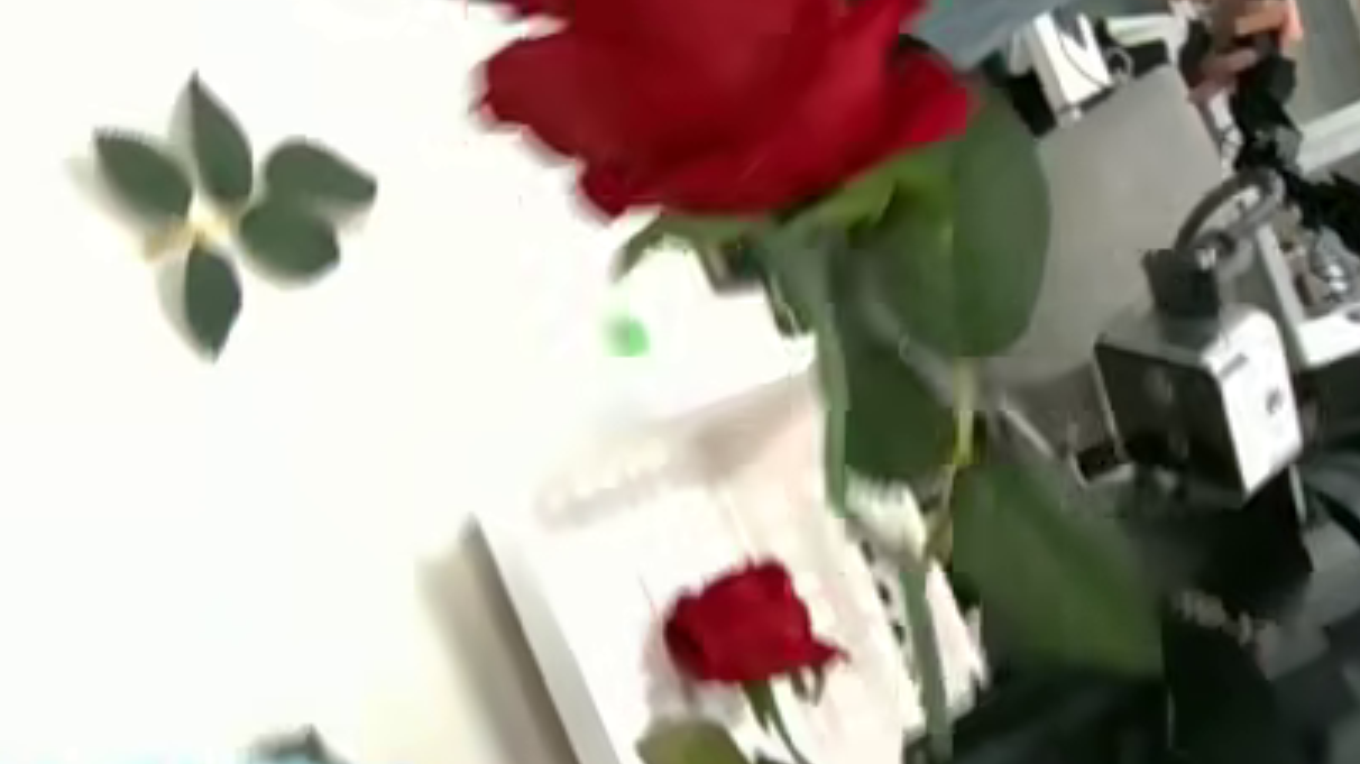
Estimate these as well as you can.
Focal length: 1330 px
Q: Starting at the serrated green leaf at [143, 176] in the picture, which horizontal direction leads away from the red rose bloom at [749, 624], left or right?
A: Left
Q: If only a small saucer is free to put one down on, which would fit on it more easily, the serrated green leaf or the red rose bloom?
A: The serrated green leaf
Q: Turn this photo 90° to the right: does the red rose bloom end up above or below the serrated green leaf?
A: Below
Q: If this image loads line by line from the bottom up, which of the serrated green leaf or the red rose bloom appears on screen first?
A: The red rose bloom
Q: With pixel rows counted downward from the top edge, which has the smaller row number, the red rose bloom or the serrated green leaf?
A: The serrated green leaf
